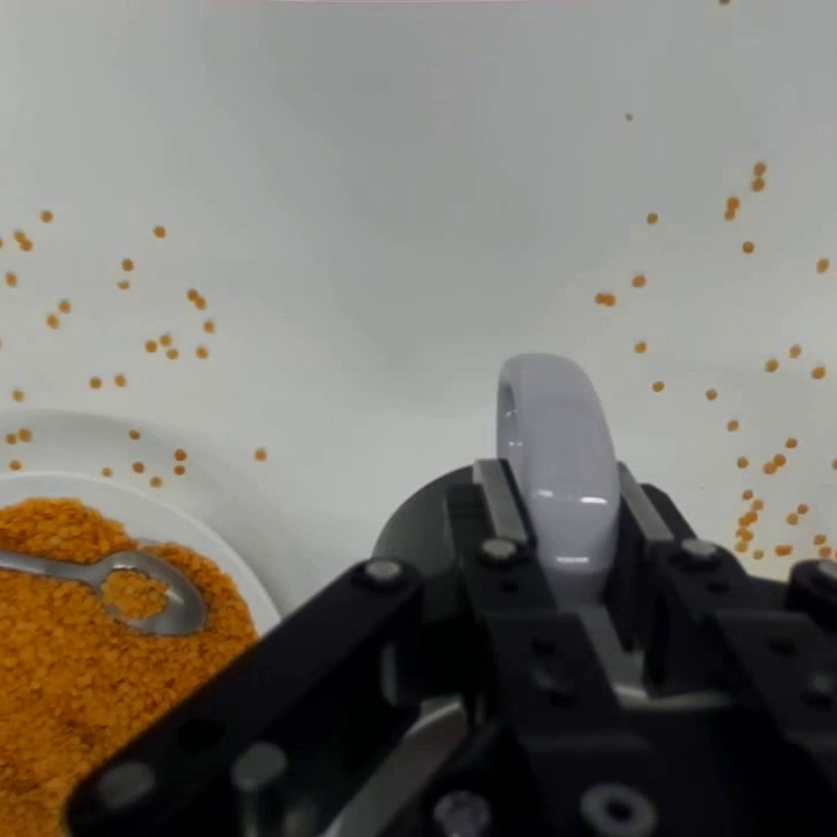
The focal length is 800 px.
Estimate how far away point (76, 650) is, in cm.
32.3
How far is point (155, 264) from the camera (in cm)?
30.1
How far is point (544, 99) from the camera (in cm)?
28.5
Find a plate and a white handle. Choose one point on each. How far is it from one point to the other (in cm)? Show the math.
Plate: at (156, 521), depth ~ 31.3 cm
White handle: at (553, 443), depth ~ 15.0 cm
Offset across the image ~ 12.9 cm
Depth offset = 31.3 - 15.0 = 16.3 cm
Total distance = sqrt(offset across the image**2 + depth offset**2) = sqrt(12.9**2 + 16.3**2) = 20.8 cm
